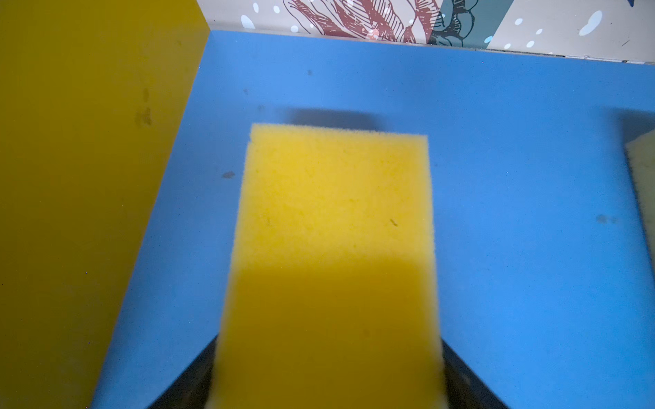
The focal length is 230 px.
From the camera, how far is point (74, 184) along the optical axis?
0.08 meters

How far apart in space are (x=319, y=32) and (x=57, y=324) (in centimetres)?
41.0

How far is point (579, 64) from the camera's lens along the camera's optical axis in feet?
0.45

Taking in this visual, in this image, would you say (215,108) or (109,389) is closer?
(109,389)

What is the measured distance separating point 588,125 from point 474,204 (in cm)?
8.0

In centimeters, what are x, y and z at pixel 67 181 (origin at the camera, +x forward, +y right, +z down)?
(7.6, -8.6, -0.7)

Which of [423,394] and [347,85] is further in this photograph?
[347,85]

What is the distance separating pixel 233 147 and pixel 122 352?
96 mm

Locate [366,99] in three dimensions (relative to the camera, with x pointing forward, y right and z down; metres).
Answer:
(0.130, 0.022, -0.055)

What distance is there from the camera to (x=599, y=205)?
114 mm

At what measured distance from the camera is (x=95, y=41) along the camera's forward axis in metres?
0.08

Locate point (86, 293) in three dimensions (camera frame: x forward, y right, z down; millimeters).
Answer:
(87, -90, 31)

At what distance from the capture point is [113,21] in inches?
3.33

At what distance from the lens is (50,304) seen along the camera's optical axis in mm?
75

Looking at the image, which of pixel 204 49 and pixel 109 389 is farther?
pixel 204 49

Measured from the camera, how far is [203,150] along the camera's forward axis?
0.12 m

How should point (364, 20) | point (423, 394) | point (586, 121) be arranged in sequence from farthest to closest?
point (364, 20), point (586, 121), point (423, 394)

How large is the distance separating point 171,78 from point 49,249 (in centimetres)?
8.6

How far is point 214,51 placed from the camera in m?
0.14

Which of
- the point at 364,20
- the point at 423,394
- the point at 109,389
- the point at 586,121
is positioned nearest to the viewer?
the point at 423,394

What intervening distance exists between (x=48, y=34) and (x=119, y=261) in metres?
0.08

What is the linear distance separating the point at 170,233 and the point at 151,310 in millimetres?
32

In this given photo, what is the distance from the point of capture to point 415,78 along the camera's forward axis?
0.439ft
